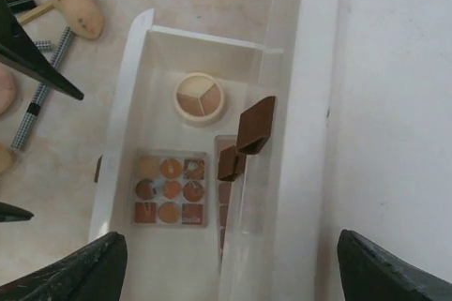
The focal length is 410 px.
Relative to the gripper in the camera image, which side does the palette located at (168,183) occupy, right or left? left
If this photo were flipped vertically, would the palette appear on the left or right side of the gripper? left
